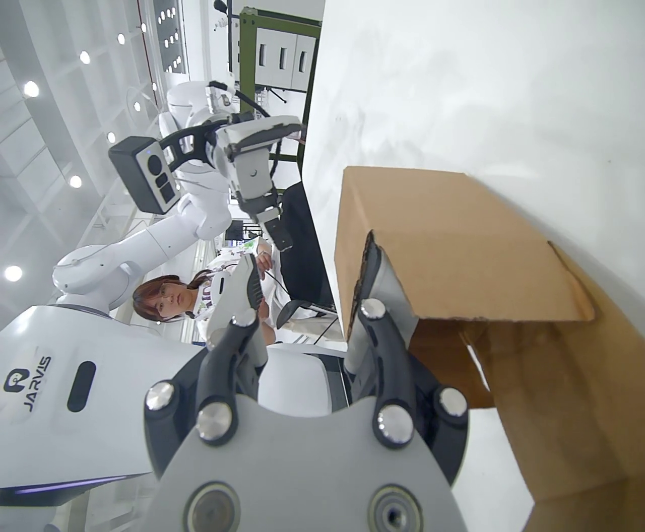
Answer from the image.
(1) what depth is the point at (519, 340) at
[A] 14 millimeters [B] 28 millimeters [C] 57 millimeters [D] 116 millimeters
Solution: [D] 116 millimeters
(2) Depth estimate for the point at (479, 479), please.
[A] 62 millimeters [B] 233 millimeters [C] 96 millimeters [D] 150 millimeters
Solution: [D] 150 millimeters
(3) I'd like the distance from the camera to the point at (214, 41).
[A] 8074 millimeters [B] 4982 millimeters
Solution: [B] 4982 millimeters
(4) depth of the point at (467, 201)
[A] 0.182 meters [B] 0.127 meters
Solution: [B] 0.127 meters
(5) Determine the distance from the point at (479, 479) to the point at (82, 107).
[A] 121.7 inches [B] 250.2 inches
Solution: [B] 250.2 inches
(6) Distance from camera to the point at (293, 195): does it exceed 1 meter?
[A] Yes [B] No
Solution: [B] No
